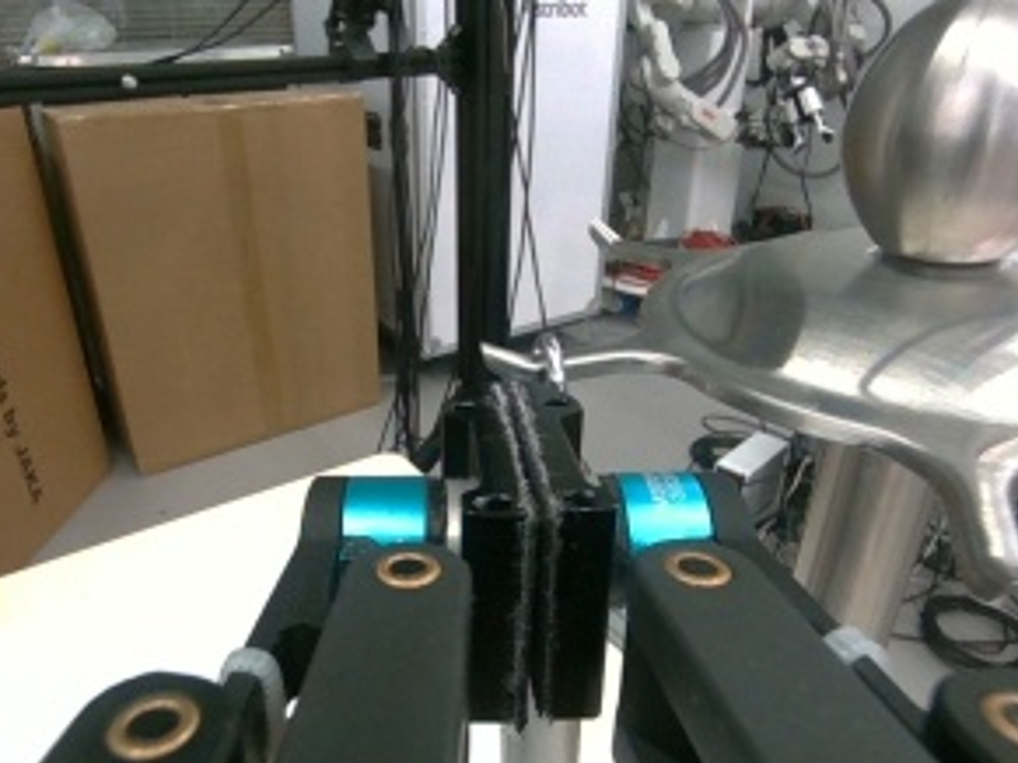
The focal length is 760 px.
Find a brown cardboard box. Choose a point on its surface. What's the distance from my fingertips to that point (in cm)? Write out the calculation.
Where the fingertips would meet: pixel (488, 474), depth ≈ 11.2 cm
Brown cardboard box: pixel (218, 201), depth ≈ 181.8 cm
Ahead = object depth − fingertip depth = 181.8 − 11.2 = 170.6 cm
Right of the fingertips ≈ -50.8 cm
Down from the fingertips ≈ -53.0 cm
Total distance = √(ahead² + right² + down²) = √(170.6² + (-50.8)² + (-53.0)²) = 185.7 cm
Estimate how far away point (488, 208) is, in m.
1.45
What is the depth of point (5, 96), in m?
1.04
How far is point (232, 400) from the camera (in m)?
2.04
